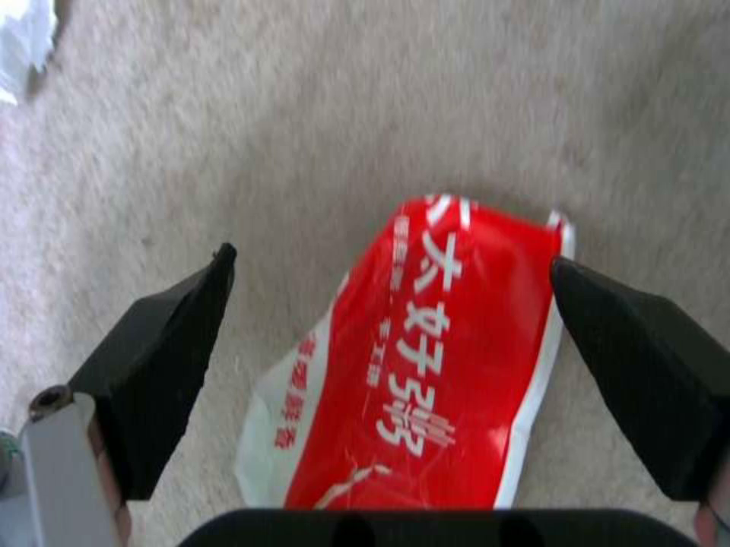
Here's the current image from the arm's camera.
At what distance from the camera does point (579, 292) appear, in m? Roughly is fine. 0.11
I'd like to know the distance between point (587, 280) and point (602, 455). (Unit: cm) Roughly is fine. 8
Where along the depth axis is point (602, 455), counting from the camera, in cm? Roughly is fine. 15
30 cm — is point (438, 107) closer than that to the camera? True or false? True.
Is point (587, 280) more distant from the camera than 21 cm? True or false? False.
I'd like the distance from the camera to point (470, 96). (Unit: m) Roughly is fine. 0.17
